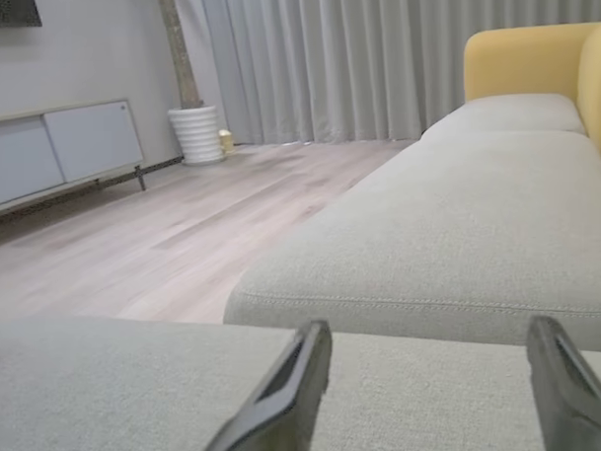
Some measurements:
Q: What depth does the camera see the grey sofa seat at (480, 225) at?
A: Approx. 64.2 centimetres
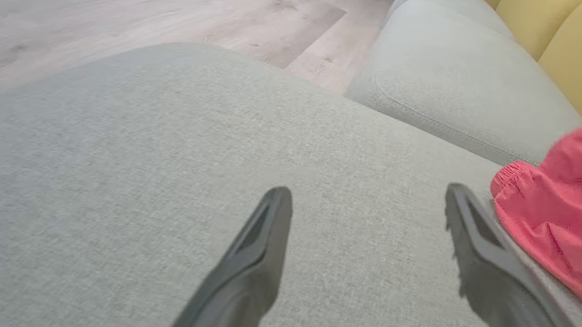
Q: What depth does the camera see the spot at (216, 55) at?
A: Approx. 46.6 centimetres
